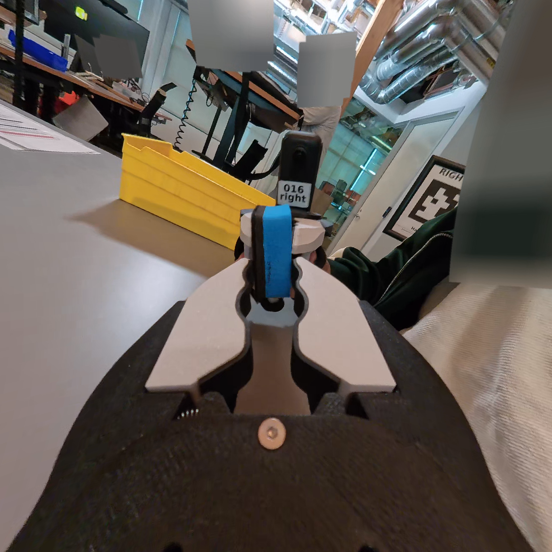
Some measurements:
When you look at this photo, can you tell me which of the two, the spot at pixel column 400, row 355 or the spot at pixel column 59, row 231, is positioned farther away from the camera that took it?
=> The spot at pixel column 59, row 231
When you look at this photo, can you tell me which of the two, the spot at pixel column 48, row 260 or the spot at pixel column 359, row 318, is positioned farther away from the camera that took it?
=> The spot at pixel column 48, row 260
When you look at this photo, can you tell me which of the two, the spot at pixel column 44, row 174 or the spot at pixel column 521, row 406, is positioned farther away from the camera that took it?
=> The spot at pixel column 44, row 174
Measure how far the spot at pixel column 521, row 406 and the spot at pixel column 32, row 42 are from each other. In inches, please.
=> 128.8 inches
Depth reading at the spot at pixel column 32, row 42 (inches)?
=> 71.2 inches
